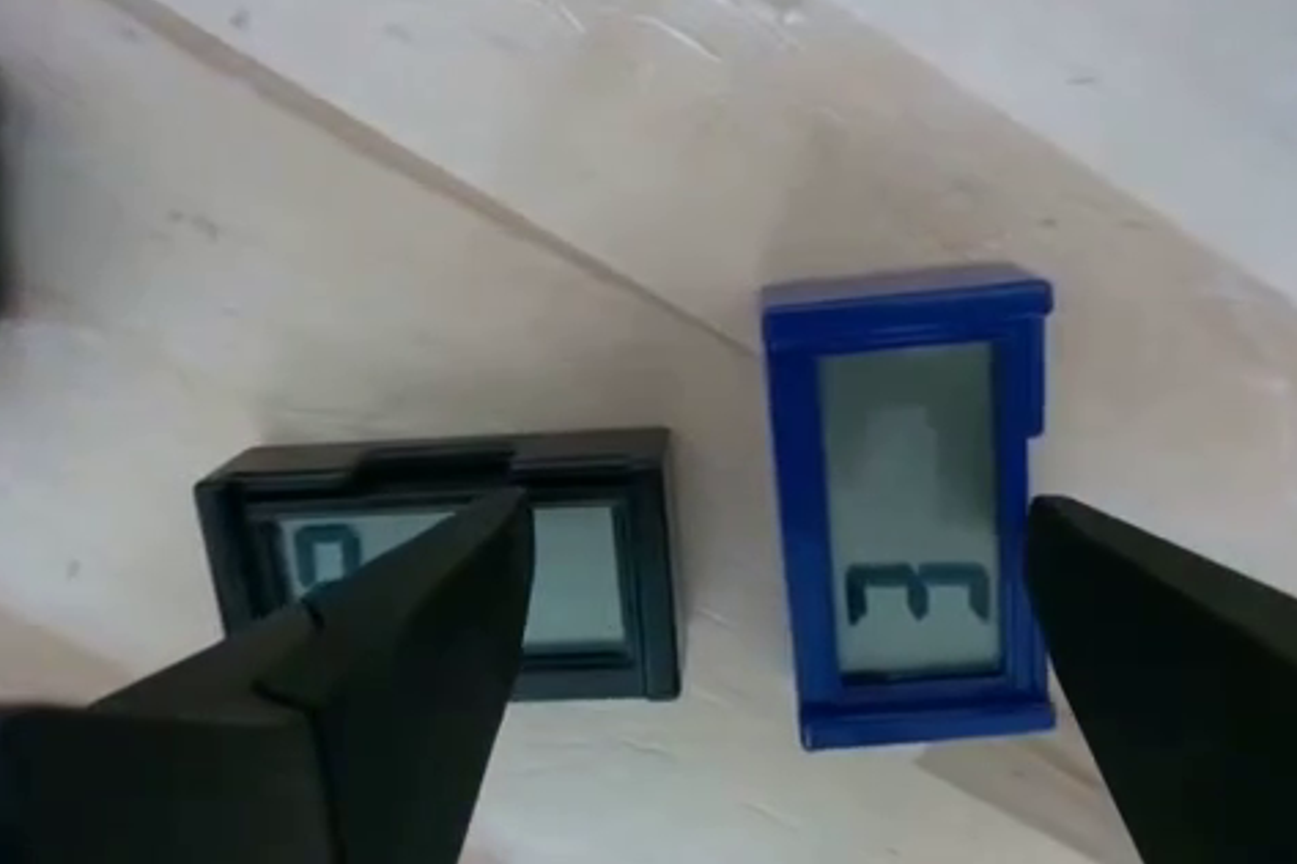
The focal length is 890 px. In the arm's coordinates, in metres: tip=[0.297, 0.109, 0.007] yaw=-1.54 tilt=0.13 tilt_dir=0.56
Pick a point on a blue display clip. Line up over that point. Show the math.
Blue display clip: at (911, 511)
Spot straight below the gripper: (785, 503)
Offset right in the image ≈ 0.017 m
Offset up in the image ≈ -0.002 m
Image right, in the arm's axes = (cos(yaw), sin(yaw)) = (cos(-1.54), sin(-1.54)) = (0.031, -1.000)
Image up, in the arm's axes = (-sin(yaw), cos(yaw)) = (1.000, 0.031)
Move = offset right * image right + offset up * image up = 0.017 * (0.031, -1.000) + (-0.002) * (1.000, 0.031) = (-0.001, -0.017) m
Goal = tip + move = (0.297, 0.109) + (-0.001, -0.017) = (0.296, 0.092) m
Distance to move = sqrt((-0.001)^2 + (-0.017)^2) = 0.017 m
Lined up before the move (within 0.02 m)? 0.017 < 0.02, so yes
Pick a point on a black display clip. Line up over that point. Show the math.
Black display clip: at (577, 580)
Spot straight below the gripper: (785, 503)
Offset right in the image ≈ -0.028 m
Offset up in the image ≈ -0.011 m
Image right, in the arm's axes = (cos(yaw), sin(yaw)) = (cos(-1.54), sin(-1.54)) = (0.031, -1.000)
Image up, in the arm's axes = (-sin(yaw), cos(yaw)) = (1.000, 0.031)
Move = offset right * image right + offset up * image up = -0.028 * (0.031, -1.000) + (-0.011) * (1.000, 0.031) = (-0.012, 0.028) m
Goal = tip + move = (0.297, 0.109) + (-0.012, 0.028) = (0.285, 0.137) m
Distance to move = sqrt((-0.012)^2 + 0.028^2) = 0.030 m
Lined up before the move (within 0.02 m)? 0.030 >= 0.02, so no
